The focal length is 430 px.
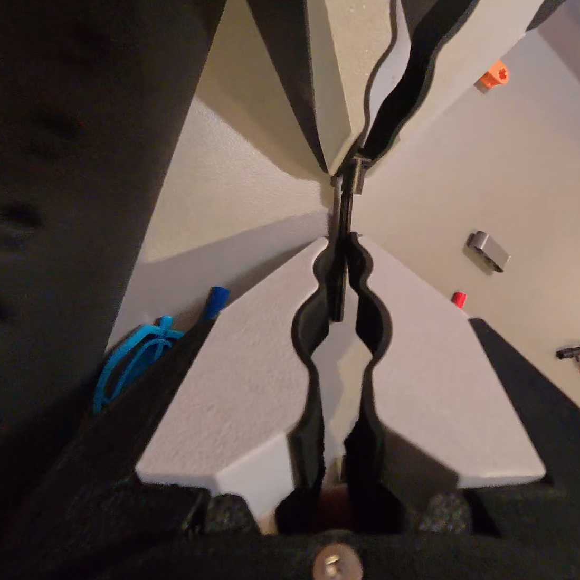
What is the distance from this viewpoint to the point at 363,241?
122 mm

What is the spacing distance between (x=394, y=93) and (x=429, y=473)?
113mm

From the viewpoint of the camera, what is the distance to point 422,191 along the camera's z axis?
169mm

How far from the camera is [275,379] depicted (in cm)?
8.1

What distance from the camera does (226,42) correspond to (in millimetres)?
132

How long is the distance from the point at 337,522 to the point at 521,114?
0.649ft

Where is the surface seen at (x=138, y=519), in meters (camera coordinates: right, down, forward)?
(-0.020, 0.031, 0.062)

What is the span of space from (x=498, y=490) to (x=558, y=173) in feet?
0.655

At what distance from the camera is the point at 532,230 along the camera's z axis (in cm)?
19.9

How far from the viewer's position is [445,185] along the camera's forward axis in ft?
0.568

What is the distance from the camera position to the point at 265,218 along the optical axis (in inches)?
5.67

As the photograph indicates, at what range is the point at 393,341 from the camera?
0.086 metres

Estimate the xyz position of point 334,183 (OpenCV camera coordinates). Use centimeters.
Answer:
(1.8, -3.9, 15.1)

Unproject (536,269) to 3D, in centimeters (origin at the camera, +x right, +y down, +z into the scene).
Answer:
(12.8, -1.1, 20.3)

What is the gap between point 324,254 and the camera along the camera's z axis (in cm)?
11.8
